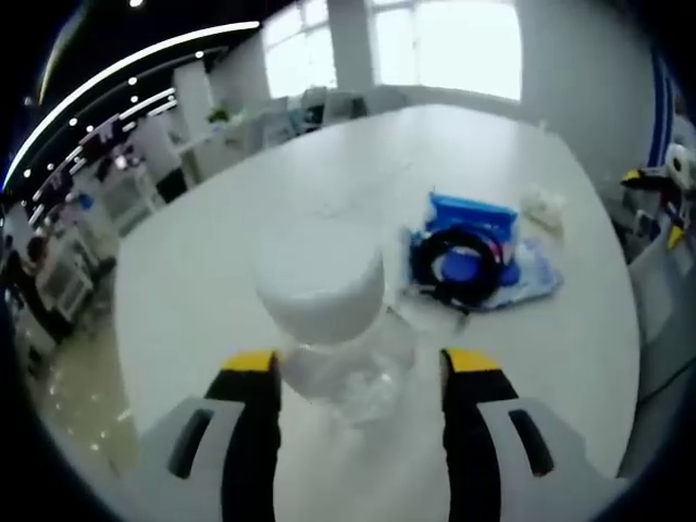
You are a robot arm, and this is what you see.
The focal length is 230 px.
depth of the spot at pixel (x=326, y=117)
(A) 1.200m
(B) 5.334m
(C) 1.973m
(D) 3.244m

(C) 1.973m

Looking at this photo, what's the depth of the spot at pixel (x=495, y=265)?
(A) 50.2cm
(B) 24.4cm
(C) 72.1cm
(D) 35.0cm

(B) 24.4cm

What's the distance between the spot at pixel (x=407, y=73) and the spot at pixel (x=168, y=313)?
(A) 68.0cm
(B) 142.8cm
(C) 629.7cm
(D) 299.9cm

(D) 299.9cm

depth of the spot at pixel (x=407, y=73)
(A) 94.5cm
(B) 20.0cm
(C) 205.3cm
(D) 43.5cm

(C) 205.3cm

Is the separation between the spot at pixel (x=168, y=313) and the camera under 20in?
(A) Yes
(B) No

(A) Yes

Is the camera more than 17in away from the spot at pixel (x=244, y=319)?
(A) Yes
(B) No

(B) No

